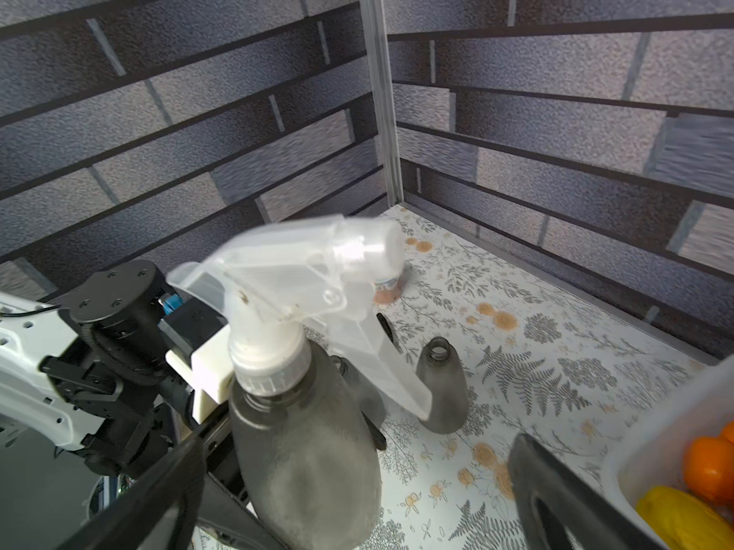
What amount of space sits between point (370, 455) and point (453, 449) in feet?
1.057

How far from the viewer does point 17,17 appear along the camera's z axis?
0.404m

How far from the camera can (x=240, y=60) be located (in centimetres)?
58.3

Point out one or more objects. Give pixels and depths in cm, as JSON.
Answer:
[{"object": "uncapped bottle", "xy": [441, 390], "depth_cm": 39.9}]

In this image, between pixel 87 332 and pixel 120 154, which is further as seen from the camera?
pixel 120 154

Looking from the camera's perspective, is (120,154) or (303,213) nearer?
(120,154)

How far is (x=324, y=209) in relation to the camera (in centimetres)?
85.0

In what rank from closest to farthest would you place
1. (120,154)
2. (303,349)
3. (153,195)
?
(303,349)
(120,154)
(153,195)

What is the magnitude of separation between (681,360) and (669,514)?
265 mm

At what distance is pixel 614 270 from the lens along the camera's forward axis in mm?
558

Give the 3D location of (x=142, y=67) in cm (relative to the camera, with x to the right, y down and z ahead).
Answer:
(-37.7, -32.4, 50.0)

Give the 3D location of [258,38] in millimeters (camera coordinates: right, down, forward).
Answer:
(-210, -423, 585)

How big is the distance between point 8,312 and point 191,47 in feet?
1.612

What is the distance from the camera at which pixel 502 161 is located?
2.061ft

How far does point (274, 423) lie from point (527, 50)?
61.2 cm

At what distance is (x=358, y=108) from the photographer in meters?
0.778

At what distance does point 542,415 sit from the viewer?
1.489 feet

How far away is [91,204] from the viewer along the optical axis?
1.761ft
